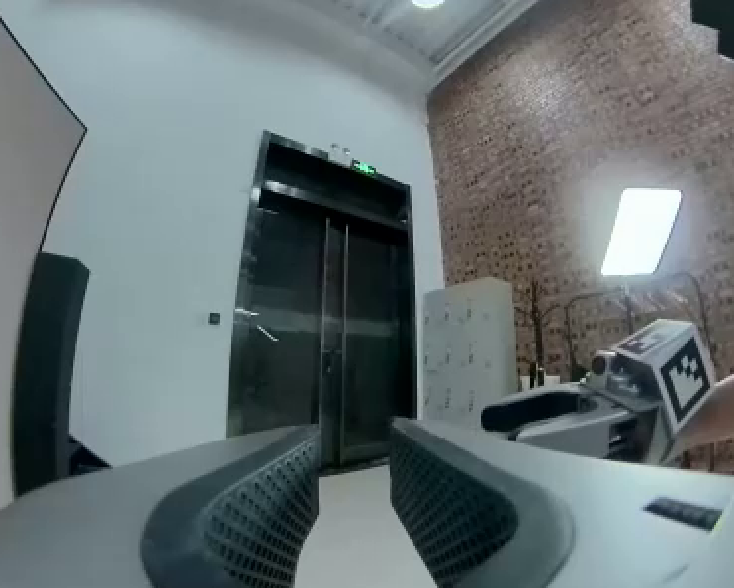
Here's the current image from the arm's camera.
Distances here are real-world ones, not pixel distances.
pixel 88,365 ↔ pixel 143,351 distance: 0.42 metres
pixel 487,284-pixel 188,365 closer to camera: Pixel 188,365
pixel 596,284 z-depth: 2.21 metres
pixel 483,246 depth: 3.27 metres
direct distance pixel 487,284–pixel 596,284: 0.96 metres
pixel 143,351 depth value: 1.85 metres
